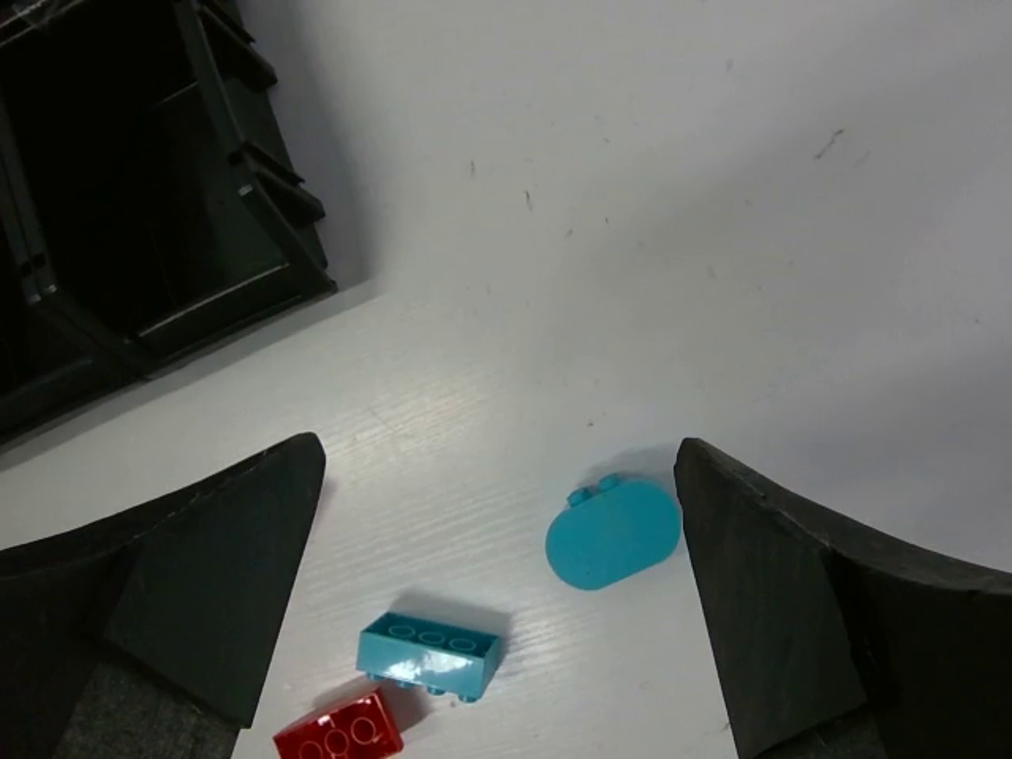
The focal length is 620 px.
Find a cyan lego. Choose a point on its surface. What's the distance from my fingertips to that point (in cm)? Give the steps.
Where the fingertips would meet: pixel (496, 453), depth ~ 14.9 cm
Cyan lego: pixel (405, 649), depth ~ 29.7 cm
Ahead = object depth - fingertip depth = 29.7 - 14.9 = 14.8 cm
Right of the fingertips ~ -4.9 cm
Down from the fingertips ~ 11.3 cm
Straight-line distance = sqrt(ahead**2 + right**2 + down**2) = sqrt(14.8**2 + (-4.9)**2 + 11.3**2) = 19.3 cm
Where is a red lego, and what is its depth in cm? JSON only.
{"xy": [356, 728], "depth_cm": 31.1}
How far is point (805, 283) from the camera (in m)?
0.301
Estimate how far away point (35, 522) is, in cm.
37.9
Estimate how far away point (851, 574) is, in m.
0.072
